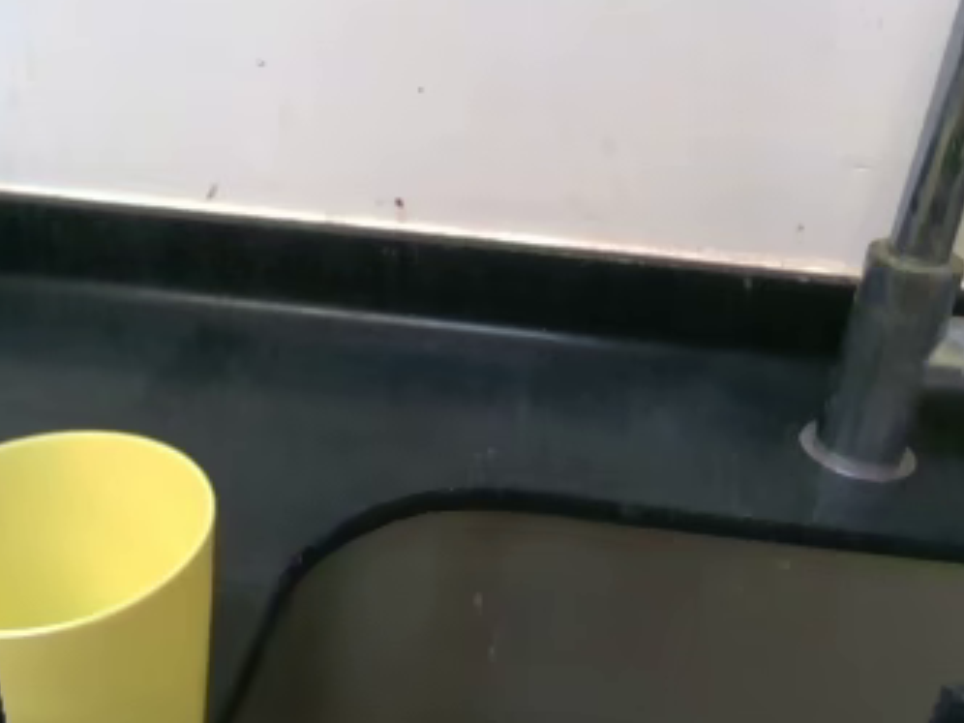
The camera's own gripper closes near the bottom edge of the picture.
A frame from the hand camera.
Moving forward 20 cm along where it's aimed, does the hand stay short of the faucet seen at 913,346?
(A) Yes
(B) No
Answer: A
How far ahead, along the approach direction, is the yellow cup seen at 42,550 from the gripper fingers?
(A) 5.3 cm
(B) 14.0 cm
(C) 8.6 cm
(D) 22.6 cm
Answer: B
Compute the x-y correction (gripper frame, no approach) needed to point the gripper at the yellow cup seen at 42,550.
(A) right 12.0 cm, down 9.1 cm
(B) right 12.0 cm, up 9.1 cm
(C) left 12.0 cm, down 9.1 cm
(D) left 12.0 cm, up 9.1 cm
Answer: C
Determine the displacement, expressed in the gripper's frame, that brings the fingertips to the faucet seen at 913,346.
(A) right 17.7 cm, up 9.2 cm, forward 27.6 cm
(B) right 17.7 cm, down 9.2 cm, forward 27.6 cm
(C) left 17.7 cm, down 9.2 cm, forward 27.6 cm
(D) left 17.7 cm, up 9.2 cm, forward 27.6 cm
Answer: B
